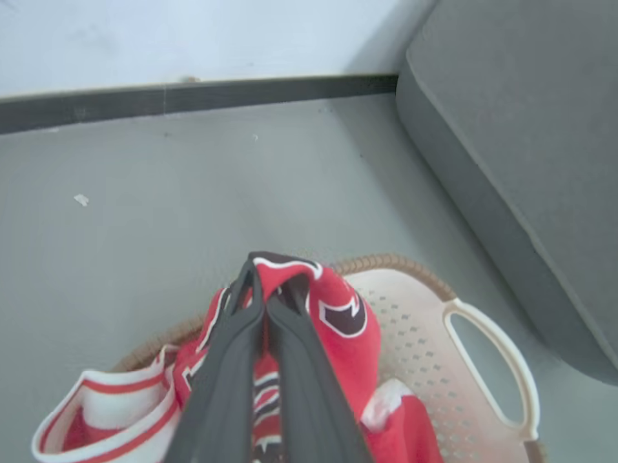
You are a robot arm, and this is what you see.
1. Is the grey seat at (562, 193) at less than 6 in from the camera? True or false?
False.
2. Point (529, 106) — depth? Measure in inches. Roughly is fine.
15 in.
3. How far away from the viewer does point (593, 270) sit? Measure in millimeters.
369 mm.
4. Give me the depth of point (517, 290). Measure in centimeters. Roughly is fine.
44 cm.
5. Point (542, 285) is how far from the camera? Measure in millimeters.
413 mm.
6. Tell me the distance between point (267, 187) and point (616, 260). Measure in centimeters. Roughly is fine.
38 cm.
